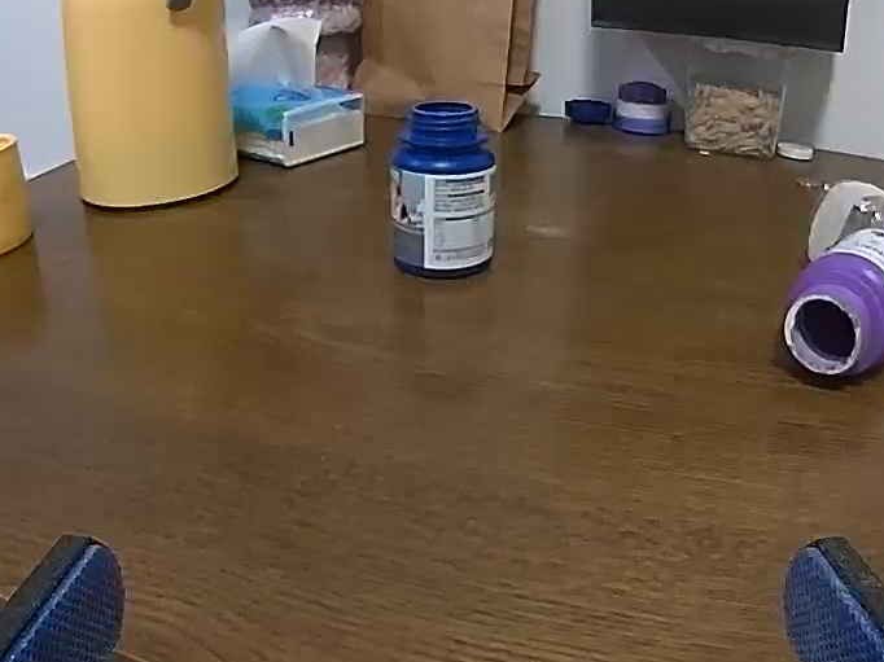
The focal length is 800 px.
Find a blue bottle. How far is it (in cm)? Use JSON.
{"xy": [441, 179], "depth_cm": 45.9}
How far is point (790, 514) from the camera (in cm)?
29.0
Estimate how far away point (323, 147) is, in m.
0.730
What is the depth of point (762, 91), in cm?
75.3
